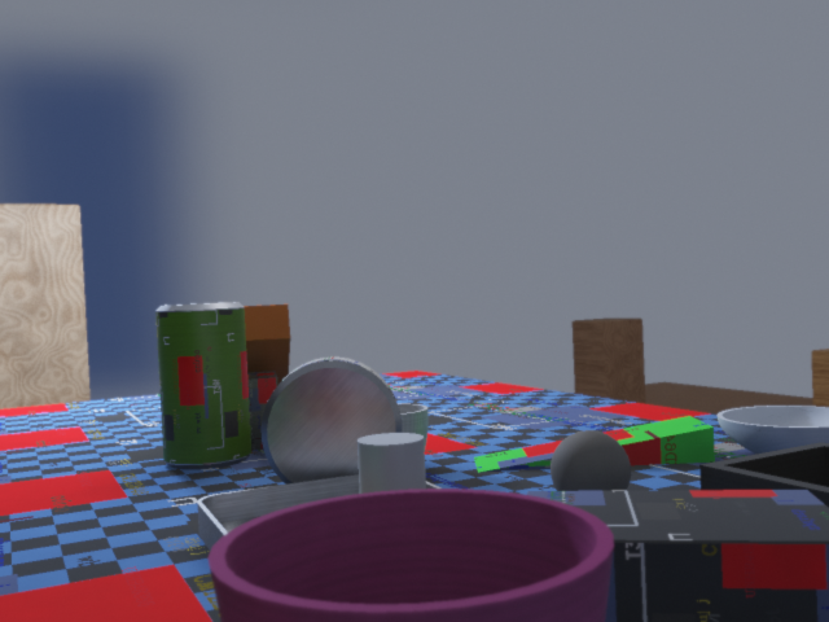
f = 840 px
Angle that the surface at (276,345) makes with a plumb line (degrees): 60 degrees
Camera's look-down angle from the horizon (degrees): 1 degree
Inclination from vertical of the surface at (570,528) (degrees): 9 degrees
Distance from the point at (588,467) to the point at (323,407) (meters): 0.16 metres
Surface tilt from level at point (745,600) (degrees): 90 degrees
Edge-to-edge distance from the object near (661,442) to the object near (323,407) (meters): 0.07 metres
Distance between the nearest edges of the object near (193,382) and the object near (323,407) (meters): 0.10 metres
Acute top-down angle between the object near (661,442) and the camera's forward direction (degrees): 89 degrees
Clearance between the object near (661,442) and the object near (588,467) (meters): 0.08 metres
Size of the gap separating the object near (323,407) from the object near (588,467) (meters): 0.09 metres
